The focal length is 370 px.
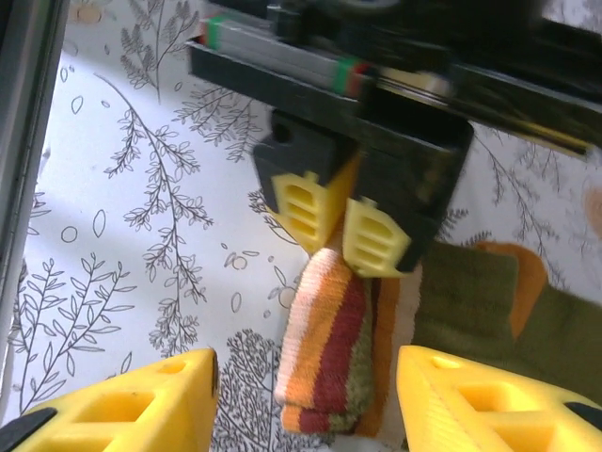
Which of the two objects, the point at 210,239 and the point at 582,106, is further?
the point at 210,239

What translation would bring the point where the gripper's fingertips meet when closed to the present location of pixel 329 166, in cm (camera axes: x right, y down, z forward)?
(0.6, -5.1, 0.4)

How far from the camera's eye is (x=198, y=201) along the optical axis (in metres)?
0.162

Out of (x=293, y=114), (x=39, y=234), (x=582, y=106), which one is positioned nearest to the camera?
(x=582, y=106)

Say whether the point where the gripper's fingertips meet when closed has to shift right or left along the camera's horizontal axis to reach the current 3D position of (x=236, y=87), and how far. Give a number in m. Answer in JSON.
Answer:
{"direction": "left", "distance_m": 0.018}

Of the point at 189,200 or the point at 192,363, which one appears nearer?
the point at 192,363

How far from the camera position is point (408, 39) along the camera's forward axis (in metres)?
0.070

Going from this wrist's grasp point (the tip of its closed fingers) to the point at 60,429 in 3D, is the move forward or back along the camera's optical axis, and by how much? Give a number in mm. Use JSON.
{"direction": "back", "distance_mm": 35}

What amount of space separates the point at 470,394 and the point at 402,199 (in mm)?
44

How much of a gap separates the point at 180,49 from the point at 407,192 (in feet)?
0.505

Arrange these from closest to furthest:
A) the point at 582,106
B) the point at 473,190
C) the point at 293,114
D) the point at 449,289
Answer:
the point at 582,106
the point at 293,114
the point at 449,289
the point at 473,190

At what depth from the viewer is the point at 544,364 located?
175mm

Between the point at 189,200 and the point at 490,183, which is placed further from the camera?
the point at 490,183

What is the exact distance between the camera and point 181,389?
0.227ft

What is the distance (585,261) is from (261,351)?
20.3cm

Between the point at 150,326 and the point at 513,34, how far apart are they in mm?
143

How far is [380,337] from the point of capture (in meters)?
0.160

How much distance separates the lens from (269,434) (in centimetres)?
14.0

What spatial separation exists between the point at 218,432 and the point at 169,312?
0.049m

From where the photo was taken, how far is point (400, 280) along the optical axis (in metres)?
0.168

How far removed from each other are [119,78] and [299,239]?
115mm

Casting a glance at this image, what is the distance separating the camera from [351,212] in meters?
0.104

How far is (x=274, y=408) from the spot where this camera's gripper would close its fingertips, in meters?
0.063

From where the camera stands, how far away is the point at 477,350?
167 millimetres

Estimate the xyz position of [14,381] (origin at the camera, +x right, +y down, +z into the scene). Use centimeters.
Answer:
(-9.8, 5.3, 12.3)

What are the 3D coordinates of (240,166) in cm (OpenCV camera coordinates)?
(-3.0, -2.8, 17.3)

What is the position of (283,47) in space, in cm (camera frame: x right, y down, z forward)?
(-0.4, -3.8, 7.9)
